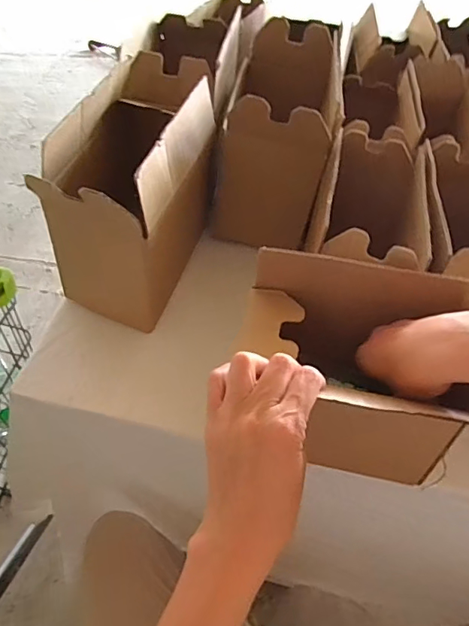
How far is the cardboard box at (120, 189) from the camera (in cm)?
60.4
